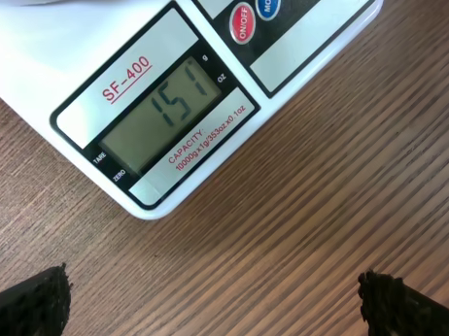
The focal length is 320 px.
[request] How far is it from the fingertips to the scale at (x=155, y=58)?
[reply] Approximately 0.089 metres.
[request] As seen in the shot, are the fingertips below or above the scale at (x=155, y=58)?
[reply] Below.
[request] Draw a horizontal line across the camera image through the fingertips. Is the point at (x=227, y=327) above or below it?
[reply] Below.
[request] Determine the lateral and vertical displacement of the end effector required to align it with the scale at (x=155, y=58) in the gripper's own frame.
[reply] Left 0.026 metres, then up 0.059 metres.
